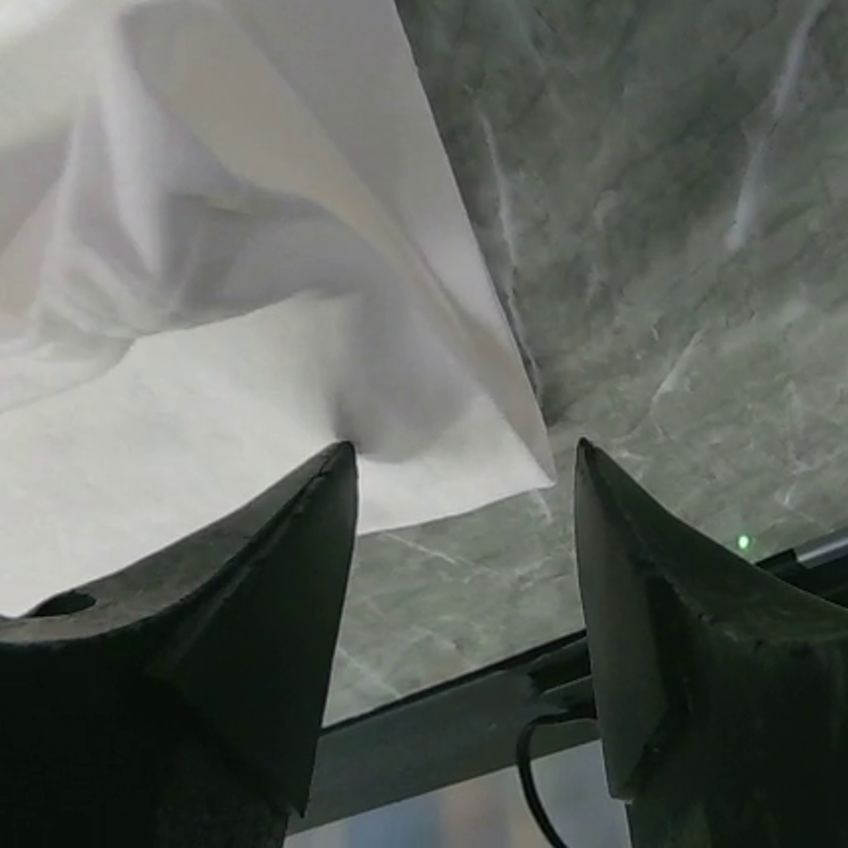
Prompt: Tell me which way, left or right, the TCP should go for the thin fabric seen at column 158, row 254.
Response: left

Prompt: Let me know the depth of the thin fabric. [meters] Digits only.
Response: 0.109

